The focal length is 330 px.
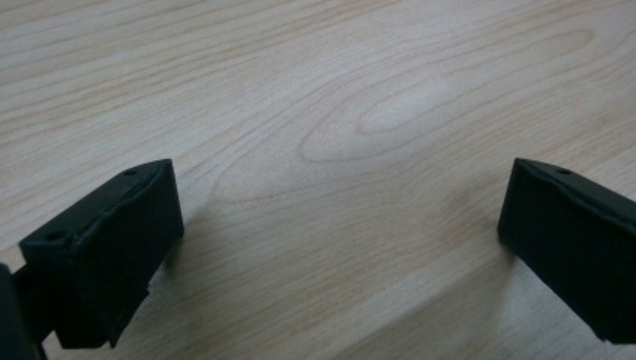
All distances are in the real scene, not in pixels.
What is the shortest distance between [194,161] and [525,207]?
9.3cm

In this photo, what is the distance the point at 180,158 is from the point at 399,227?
0.071 m

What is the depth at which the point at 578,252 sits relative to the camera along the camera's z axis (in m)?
0.065

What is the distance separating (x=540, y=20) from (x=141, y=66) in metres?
0.157

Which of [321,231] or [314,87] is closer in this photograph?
[321,231]

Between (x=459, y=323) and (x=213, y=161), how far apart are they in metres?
0.084

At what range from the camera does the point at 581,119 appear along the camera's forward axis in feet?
0.368

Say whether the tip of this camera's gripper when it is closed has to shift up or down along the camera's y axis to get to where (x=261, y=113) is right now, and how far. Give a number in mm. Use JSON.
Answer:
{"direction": "up", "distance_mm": 18}

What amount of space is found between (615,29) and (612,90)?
0.033 m

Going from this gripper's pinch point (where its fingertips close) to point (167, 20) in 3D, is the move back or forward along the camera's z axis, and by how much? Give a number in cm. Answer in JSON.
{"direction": "forward", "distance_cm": 1.9}

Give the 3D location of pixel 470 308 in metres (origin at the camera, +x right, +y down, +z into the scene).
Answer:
(0.041, 0.034, 0.086)

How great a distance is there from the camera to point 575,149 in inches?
4.22

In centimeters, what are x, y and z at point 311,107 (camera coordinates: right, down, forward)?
(-0.2, -2.5, 11.1)

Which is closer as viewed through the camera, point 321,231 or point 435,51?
point 321,231

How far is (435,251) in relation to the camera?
9.2 cm

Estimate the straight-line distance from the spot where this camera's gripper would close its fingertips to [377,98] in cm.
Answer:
2.9

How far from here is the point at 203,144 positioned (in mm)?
105

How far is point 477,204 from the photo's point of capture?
0.098 meters

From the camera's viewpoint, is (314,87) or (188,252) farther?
(314,87)

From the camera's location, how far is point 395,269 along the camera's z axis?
3.55 inches

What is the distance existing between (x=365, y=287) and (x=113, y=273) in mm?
59

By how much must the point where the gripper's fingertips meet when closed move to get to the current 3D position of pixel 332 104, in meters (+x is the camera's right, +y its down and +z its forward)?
(0.000, -0.022, 0.005)

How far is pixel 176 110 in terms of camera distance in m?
0.110

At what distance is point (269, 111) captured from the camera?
11.1 centimetres

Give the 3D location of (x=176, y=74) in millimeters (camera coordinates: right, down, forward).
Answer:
(-51, -38, 116)
